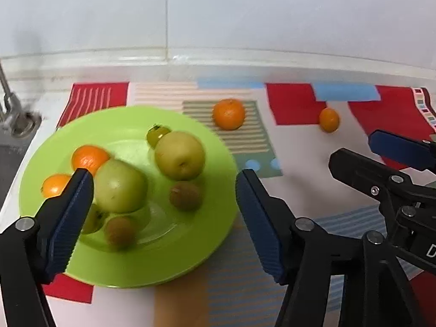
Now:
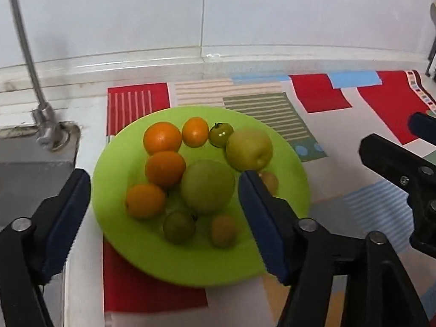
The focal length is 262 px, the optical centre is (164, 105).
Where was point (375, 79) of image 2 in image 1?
[372, 94]
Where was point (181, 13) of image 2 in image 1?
[144, 14]
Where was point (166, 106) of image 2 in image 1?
[120, 105]
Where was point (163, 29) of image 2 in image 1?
[127, 29]
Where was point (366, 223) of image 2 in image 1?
hidden
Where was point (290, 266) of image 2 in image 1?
on the gripper
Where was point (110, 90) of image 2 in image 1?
[75, 85]
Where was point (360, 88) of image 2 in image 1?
[351, 103]
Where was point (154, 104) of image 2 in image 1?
[111, 102]
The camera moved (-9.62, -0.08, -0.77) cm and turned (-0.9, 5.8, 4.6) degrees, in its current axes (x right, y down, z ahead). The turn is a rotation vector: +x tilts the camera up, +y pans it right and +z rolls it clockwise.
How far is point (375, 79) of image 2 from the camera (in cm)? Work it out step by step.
Same point in image 1: (372, 94)
Lens distortion: too large to triangulate
Depth by eye ≈ 40.4 cm
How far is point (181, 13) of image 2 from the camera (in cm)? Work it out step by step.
Same point in image 1: (144, 14)
Lens distortion: too large to triangulate
Depth by eye ≈ 34.9 cm
